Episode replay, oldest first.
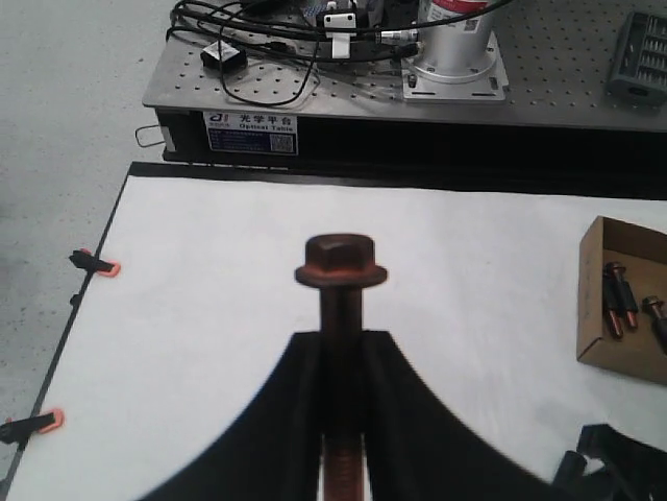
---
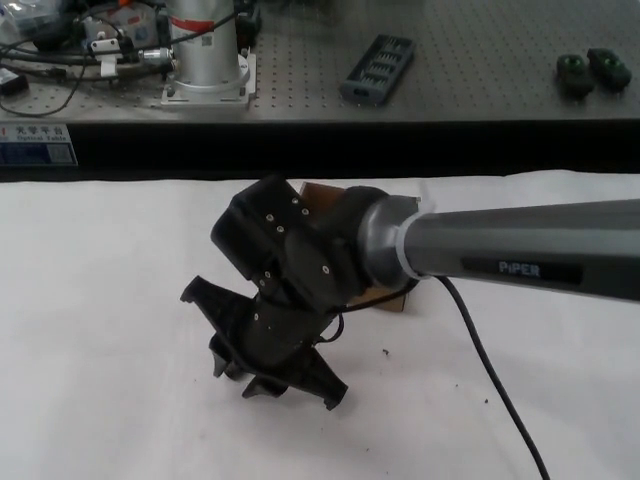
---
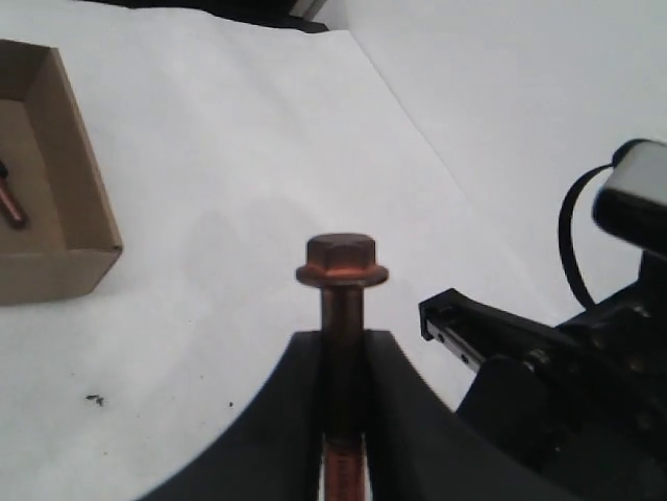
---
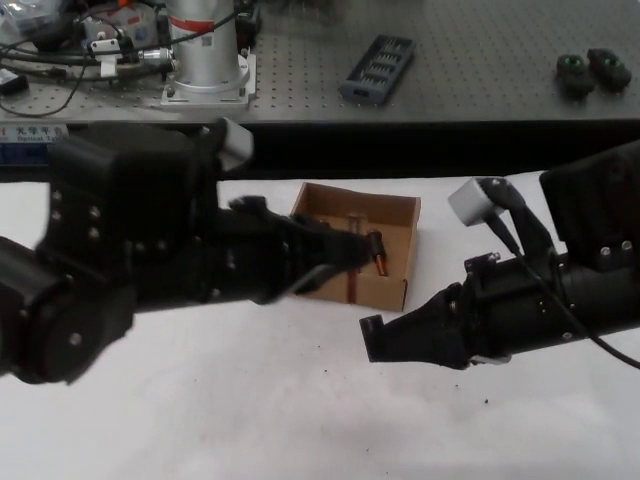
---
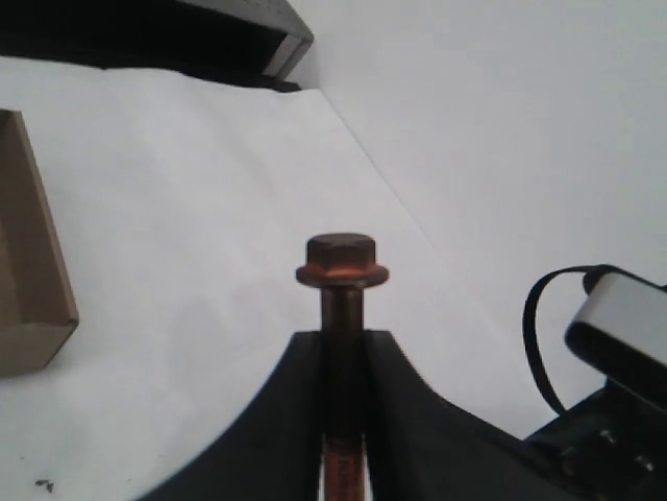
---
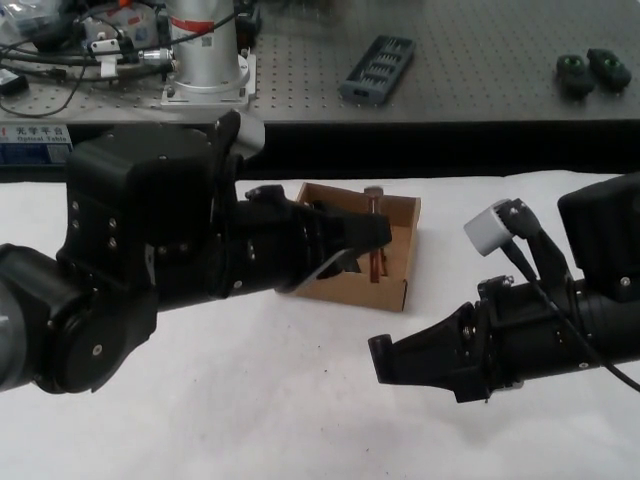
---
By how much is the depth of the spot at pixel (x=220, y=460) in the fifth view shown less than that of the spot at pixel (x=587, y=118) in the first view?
556 millimetres.
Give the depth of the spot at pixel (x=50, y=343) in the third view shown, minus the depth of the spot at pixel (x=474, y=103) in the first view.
-369 millimetres.
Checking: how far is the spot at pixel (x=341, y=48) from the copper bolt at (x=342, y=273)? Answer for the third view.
674 millimetres.
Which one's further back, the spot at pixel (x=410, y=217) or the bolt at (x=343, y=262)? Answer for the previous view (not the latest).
The spot at pixel (x=410, y=217).
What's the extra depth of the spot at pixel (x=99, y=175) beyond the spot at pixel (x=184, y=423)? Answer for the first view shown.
1193 millimetres.
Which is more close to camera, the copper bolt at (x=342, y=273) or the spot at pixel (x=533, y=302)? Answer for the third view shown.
The copper bolt at (x=342, y=273).
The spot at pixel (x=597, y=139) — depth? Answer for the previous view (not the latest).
598 millimetres.
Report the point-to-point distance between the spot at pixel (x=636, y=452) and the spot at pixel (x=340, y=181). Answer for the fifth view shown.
530 millimetres.
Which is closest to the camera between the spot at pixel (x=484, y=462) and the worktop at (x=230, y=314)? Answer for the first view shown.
The spot at pixel (x=484, y=462).
